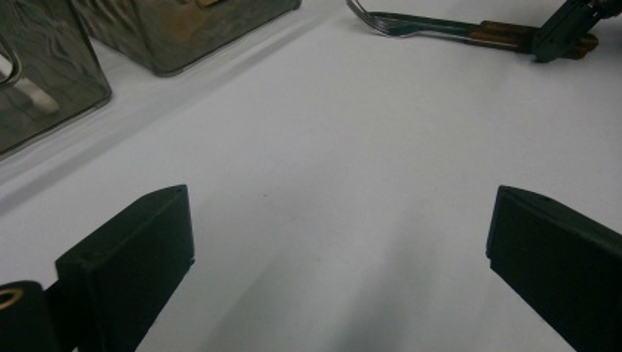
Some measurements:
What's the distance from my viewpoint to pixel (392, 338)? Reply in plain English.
The depth is 12 centimeters.

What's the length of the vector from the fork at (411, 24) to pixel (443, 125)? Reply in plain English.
Around 11 centimeters.

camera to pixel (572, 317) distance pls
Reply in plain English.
The depth is 6 centimeters.

